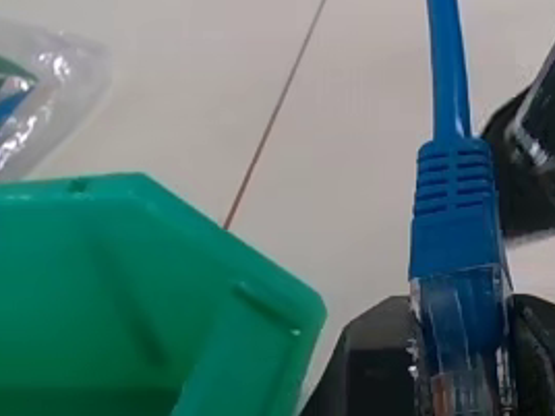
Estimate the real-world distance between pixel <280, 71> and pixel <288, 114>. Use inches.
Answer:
roughly 1.9 inches
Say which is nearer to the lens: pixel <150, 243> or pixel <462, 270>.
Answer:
Going with pixel <462, 270>.
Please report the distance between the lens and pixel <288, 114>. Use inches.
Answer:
About 14.6 inches from the camera.
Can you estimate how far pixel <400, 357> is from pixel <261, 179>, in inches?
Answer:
Around 10.2 inches, point to point.
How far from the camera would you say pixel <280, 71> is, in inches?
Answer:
Its depth is about 16.1 inches.
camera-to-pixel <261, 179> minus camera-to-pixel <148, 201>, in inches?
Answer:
5.1 inches behind.
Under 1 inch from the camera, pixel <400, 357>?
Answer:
No
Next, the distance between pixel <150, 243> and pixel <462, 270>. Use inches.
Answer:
I'd say 5.1 inches.
